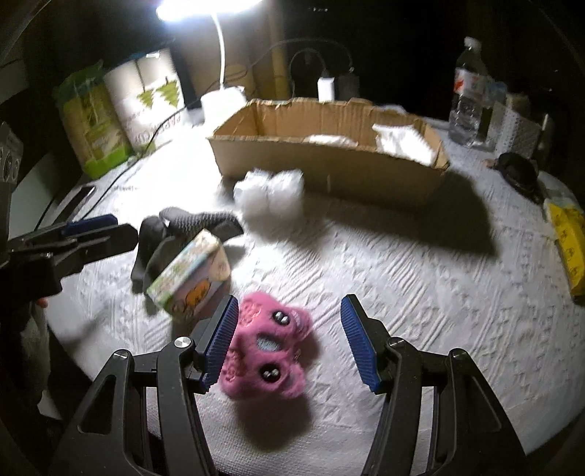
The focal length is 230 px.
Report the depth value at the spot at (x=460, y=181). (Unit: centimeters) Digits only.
24.8
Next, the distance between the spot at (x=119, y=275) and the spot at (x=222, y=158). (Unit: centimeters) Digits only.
18.3
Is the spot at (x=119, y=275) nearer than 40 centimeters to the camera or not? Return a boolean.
True
